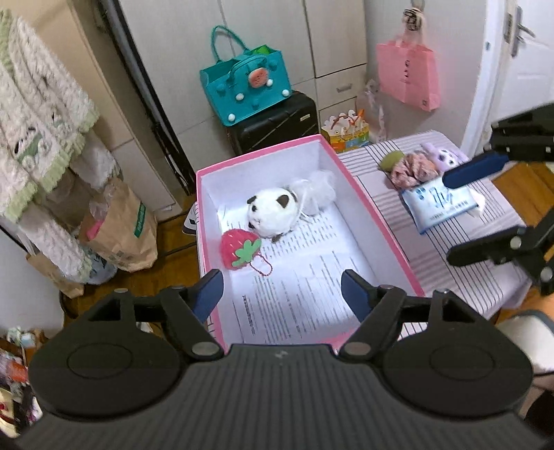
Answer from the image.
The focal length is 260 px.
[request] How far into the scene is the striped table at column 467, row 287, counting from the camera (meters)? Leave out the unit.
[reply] 0.299
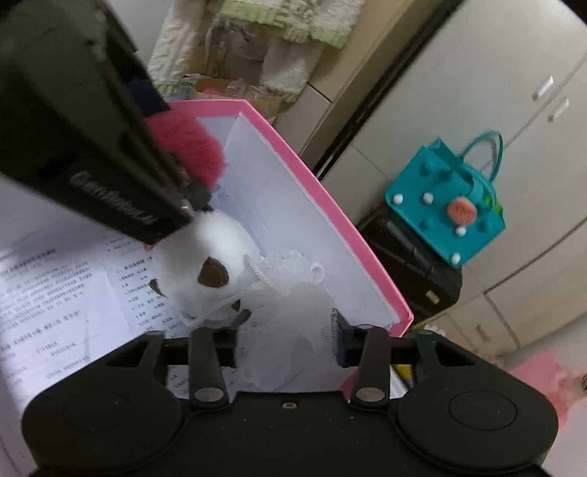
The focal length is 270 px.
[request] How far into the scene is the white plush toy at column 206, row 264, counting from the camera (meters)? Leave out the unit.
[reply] 0.156
